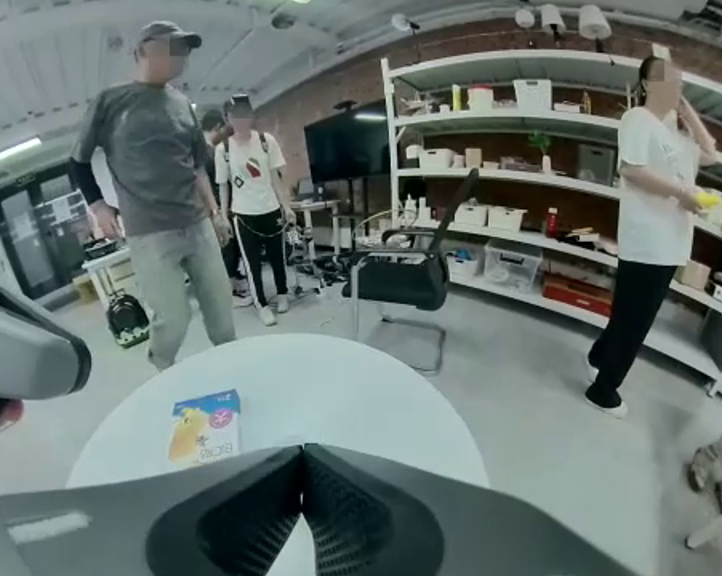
1. Please compare the black office chair at 401,279 and pixel 490,293 and say which is nearer to the camera.
black office chair at 401,279
2. Which of these two is further from the camera: pixel 332,375, pixel 296,157?
pixel 296,157
3. what is distance of pixel 369,221 to the camera
In centimeters, please. Roughly is fine.
274
